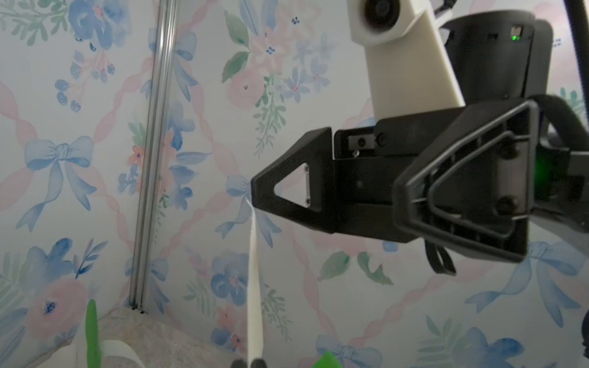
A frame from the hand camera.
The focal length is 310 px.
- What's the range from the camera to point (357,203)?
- 8.5 inches
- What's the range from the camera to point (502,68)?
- 8.7 inches
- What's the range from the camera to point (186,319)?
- 31.8 inches
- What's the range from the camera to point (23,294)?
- 20.0 inches
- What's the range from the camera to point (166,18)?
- 28.3 inches
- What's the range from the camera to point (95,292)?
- 26.9 inches
